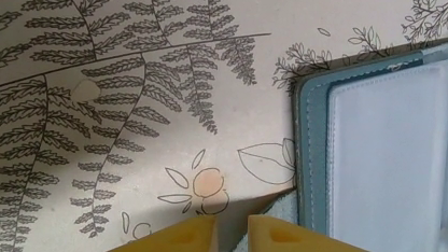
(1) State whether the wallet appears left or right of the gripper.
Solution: right
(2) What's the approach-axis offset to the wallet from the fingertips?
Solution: 6.7 centimetres
